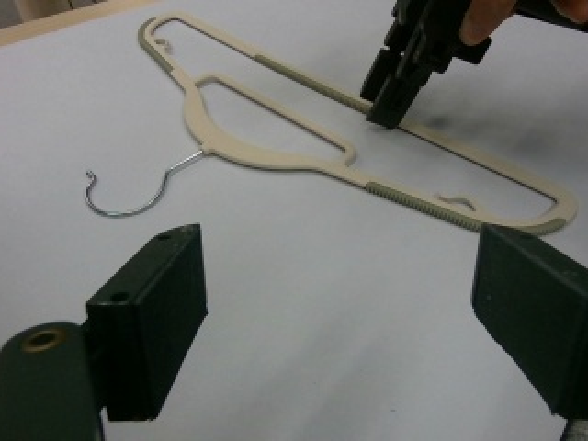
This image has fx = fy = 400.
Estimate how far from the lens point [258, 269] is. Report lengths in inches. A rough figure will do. 8
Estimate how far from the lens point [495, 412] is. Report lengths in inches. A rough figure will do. 6
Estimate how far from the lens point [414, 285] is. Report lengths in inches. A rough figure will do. 8
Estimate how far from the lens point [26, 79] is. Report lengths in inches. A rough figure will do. 13
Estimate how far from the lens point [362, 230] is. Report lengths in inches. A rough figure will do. 9
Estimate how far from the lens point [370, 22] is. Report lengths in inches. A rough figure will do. 17
